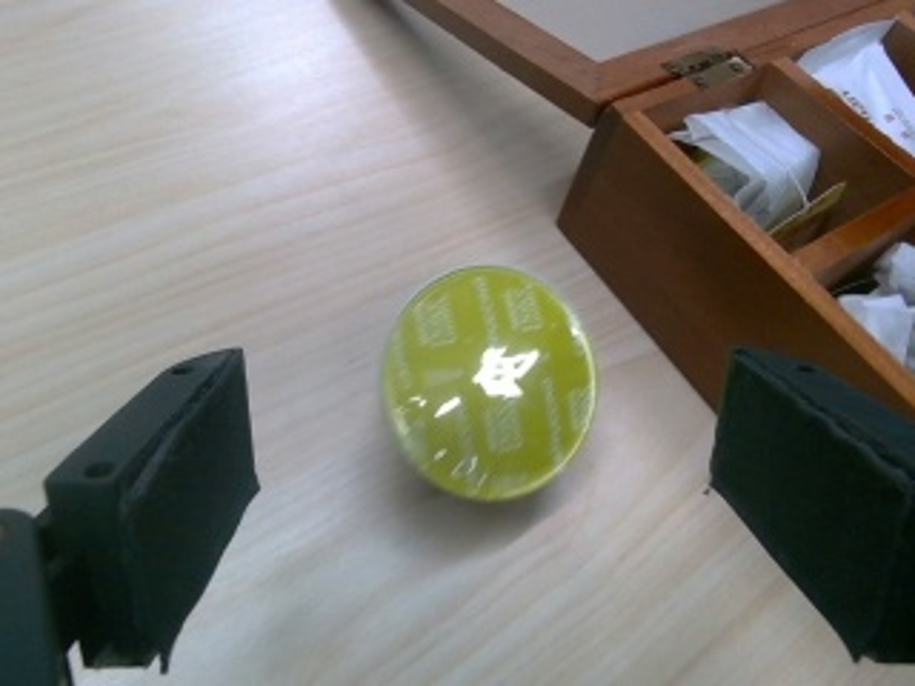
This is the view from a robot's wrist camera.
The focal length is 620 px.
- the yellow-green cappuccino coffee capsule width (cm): 4.8
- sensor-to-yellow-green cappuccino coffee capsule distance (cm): 13.5
